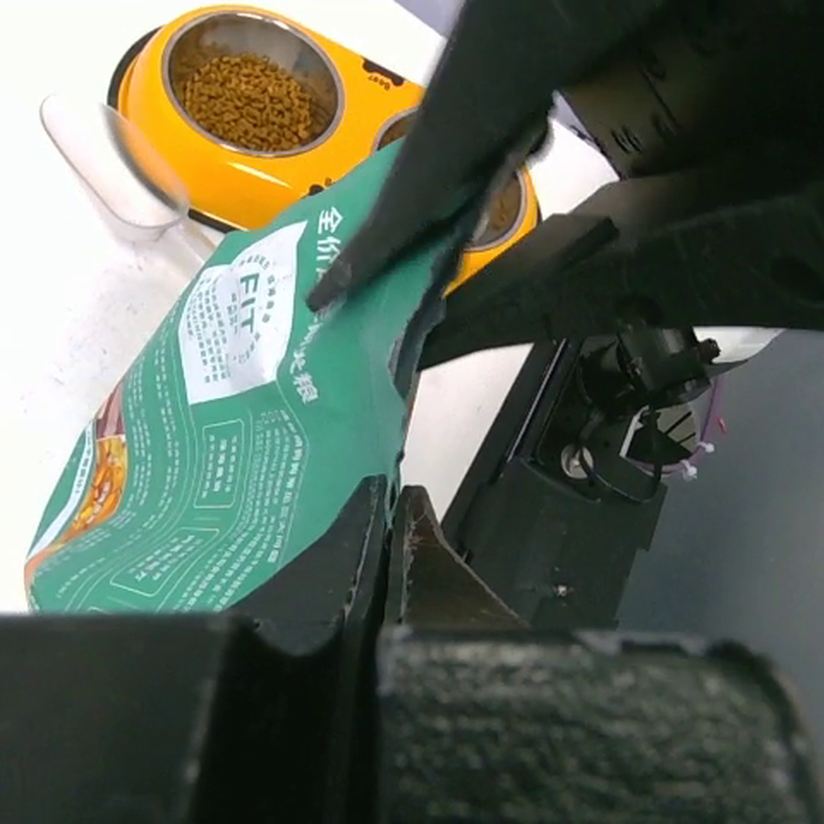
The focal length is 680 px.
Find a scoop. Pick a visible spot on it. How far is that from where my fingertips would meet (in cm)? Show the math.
Where the fingertips would meet: at (395, 497), depth ≈ 14.9 cm
Scoop: at (138, 193), depth ≈ 50.9 cm
Ahead = object depth - fingertip depth = 50.9 - 14.9 = 36.0 cm
Right of the fingertips ≈ -20.8 cm
Down from the fingertips ≈ -18.9 cm
Distance = √(ahead² + right² + down²) = √(36.0² + (-20.8)² + (-18.9)²) = 45.7 cm
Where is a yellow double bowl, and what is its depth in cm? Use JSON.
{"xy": [363, 103], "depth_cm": 54.9}
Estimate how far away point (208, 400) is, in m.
0.23
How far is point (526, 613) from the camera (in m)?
0.51
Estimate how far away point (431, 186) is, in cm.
12.3
